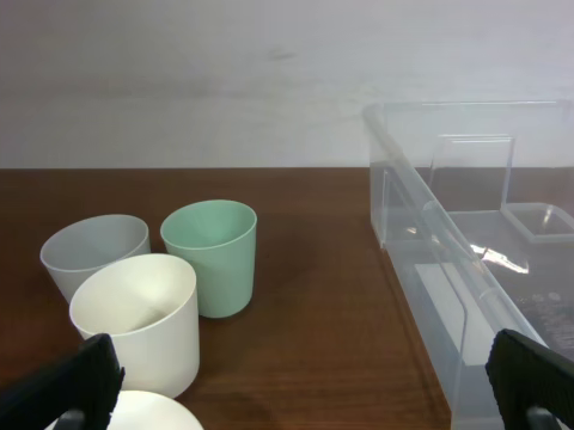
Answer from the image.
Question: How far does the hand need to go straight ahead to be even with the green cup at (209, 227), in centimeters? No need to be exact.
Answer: 24 cm.

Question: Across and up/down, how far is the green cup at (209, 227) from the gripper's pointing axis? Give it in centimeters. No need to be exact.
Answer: 9 cm left, 9 cm down.

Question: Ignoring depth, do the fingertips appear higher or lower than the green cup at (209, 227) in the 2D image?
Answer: Lower.

